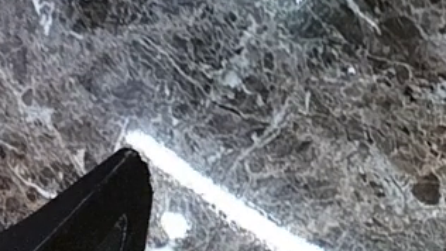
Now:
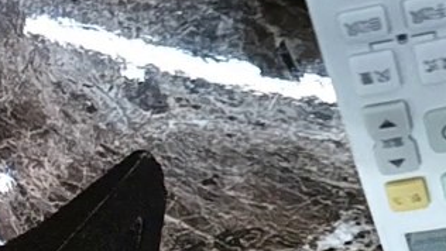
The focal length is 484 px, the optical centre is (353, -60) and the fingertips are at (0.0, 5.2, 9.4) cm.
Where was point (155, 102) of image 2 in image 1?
[431, 198]
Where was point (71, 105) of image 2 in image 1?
[365, 189]
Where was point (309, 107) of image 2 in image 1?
out of view
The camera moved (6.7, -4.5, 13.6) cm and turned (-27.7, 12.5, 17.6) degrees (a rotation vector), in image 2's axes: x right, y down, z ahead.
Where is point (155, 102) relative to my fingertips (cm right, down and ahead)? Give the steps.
Match in image 1: (431, 198)
Lens distortion: too large to triangulate
Depth ≈ 13.2 cm
Right of the camera ≈ -5.9 cm
Down from the camera ≈ 4.9 cm
Offset = (right, down, depth) − fingertips = (-5.9, 4.9, 13.2) − (0.0, 5.2, 9.4) = (-5.9, -0.3, 3.8) cm
Between the fingers? no
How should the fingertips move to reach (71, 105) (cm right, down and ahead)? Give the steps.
Match in image 1: (365, 189)
Lens distortion: too large to triangulate
Depth ≈ 13.7 cm
Right of the camera ≈ -9.5 cm
Down from the camera ≈ 5.5 cm
Offset = (right, down, depth) − fingertips = (-9.5, 5.5, 13.7) − (0.0, 5.2, 9.4) = (-9.5, 0.3, 4.3) cm
Between the fingers? no
